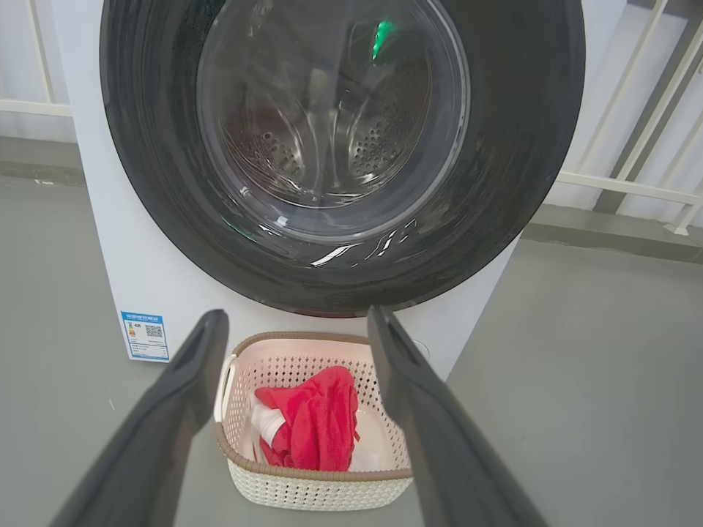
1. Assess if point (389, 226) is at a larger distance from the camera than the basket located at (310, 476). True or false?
True.
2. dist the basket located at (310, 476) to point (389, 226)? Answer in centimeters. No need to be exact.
Just about 32 cm.
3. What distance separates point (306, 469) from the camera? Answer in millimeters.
Looks like 427 mm.
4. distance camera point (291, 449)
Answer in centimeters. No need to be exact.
About 44 cm from the camera.
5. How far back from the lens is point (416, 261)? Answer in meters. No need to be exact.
0.49 m.
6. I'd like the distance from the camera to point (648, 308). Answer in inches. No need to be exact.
Around 47 in.
